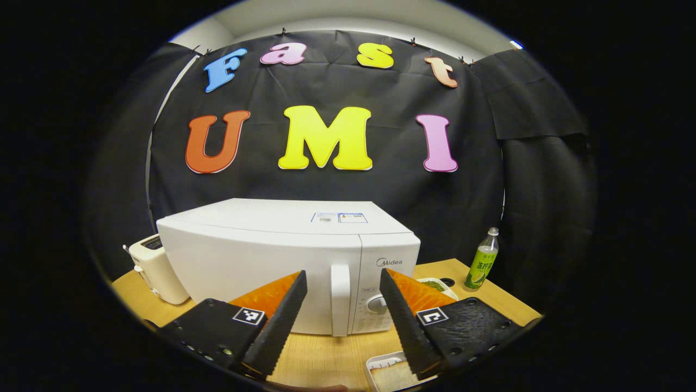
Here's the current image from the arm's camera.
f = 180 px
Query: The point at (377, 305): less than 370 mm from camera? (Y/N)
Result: Y
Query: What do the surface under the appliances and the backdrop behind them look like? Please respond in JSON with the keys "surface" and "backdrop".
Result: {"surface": "light wooden table", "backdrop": "black fabric"}
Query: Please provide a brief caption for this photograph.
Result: A two-fingered gripper faces a white microwave beneath colourful letters on a black curtain.
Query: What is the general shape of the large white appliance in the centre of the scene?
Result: The appliance is box-shaped, although the wide-angle lens makes its edges appear slightly curved.
